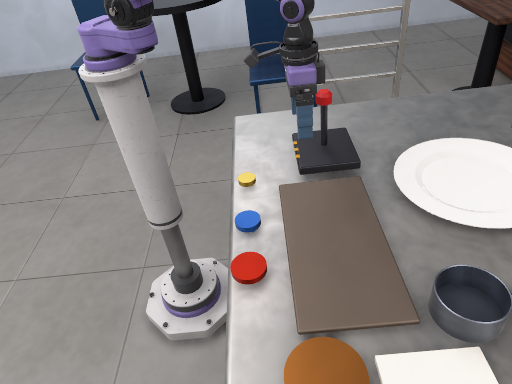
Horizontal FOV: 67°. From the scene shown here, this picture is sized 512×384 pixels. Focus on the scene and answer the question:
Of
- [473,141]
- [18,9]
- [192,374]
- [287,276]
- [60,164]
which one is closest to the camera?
[287,276]

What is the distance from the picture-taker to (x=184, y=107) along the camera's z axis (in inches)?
116.60

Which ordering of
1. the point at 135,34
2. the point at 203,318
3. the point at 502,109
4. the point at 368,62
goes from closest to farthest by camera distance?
the point at 135,34, the point at 502,109, the point at 203,318, the point at 368,62

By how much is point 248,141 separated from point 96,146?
6.531ft

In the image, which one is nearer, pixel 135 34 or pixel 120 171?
pixel 135 34

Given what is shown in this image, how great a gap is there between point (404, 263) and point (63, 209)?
6.567 ft

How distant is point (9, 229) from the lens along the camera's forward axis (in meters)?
2.06

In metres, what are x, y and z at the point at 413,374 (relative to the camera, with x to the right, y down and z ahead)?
(0.204, 0.236, 0.495)

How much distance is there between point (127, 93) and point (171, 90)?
246.0 cm

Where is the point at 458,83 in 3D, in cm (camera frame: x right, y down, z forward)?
(148.2, -79.4, 280.5)

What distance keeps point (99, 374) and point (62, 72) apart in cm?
357.1

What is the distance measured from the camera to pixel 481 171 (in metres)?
0.81

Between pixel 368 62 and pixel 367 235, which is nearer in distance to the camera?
pixel 367 235

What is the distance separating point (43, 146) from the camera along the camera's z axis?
2.76 metres

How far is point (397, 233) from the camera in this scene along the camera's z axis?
0.70 metres

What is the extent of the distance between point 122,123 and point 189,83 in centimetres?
203.9

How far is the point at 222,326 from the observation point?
1456 mm

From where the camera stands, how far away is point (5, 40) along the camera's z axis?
3893mm

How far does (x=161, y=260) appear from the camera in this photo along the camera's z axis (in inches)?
69.23

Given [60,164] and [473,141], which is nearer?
[473,141]

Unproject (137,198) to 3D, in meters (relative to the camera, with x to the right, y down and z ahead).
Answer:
(-0.664, 0.036, 2.149)

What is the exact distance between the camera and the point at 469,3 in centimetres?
209.8

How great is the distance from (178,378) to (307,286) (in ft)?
3.01
